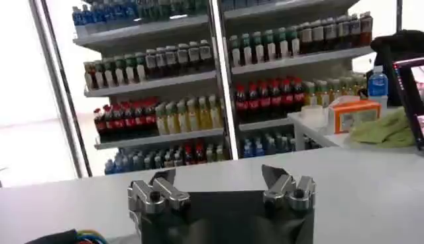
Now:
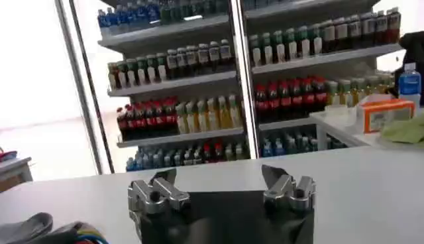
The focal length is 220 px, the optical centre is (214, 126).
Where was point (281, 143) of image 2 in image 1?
[261, 143]
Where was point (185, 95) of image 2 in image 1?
[165, 95]
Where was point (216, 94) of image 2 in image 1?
[196, 94]
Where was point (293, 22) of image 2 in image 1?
[272, 23]
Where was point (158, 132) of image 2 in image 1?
[137, 134]
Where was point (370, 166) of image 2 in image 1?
[335, 167]
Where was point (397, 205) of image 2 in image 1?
[354, 206]
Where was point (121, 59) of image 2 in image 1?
[98, 58]
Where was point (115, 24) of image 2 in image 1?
[91, 23]
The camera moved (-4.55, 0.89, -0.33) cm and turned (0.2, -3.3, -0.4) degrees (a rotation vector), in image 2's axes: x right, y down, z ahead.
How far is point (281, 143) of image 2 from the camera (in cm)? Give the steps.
Match in image 1: (261, 143)
Lens distortion: small
Without the rotation = (261, 143) rotated by (-0.2, 3.3, 0.4) degrees = (274, 144)
Shift in x = 274 - 281 = -7 px, too small to triangulate
Depth by eye ~ 144.1 cm
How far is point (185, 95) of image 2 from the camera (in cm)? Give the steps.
Match in image 1: (165, 95)
Lens distortion: small
Without the rotation = (165, 95) rotated by (-0.2, 3.3, 0.4) degrees = (178, 96)
Shift in x = 178 - 185 = -7 px, too small to triangulate
Depth by eye ~ 175.1 cm
